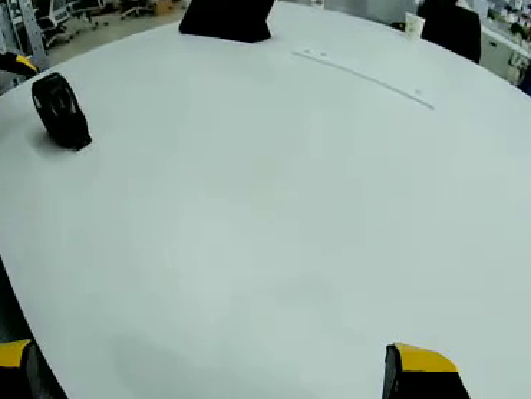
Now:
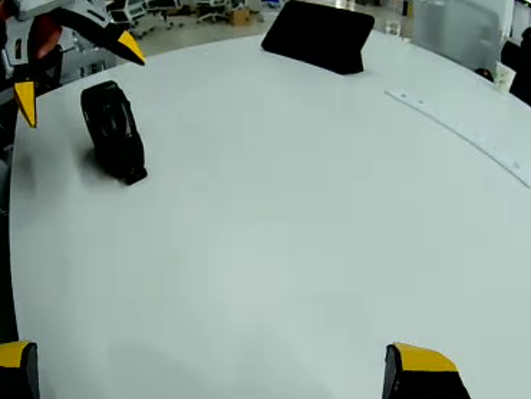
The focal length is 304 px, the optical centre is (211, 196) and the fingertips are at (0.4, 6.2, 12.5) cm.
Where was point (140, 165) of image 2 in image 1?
[86, 134]
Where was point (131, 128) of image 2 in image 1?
[74, 105]
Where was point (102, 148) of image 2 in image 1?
[53, 126]
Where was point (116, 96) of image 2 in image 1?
[61, 83]
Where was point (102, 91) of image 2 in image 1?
[47, 81]
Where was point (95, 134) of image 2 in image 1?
[45, 116]
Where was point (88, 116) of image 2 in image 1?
[38, 102]
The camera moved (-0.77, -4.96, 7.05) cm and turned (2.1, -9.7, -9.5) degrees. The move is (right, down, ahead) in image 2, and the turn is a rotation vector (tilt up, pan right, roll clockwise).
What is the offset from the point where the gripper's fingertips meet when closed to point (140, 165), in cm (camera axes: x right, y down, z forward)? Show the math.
In image 1: (86, 134)
Lens distortion: too large to triangulate
Estimated depth ~ 29.9 cm
Right of the camera ~ -7.2 cm
Down from the camera ~ -3.0 cm
Offset = (right, down, depth) - fingertips = (-7.2, -3.0, 29.9) - (0.4, 6.2, 12.5) = (-7.6, -9.2, 17.4) cm
Would closing now pinch that exact spot? no
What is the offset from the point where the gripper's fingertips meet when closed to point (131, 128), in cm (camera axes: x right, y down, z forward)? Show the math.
In image 1: (74, 105)
Lens distortion: too large to triangulate
Estimated depth ~ 29.1 cm
Right of the camera ~ -8.0 cm
Down from the camera ~ -6.8 cm
Offset = (right, down, depth) - fingertips = (-8.0, -6.8, 29.1) - (0.4, 6.2, 12.5) = (-8.4, -13.0, 16.6) cm
Would closing now pinch that exact spot? no
